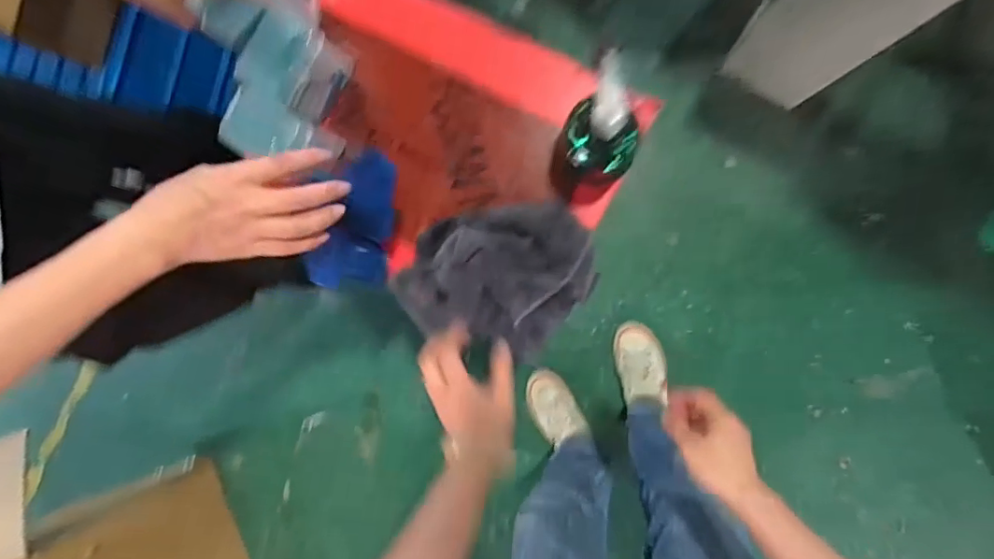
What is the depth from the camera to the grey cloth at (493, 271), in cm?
57.2
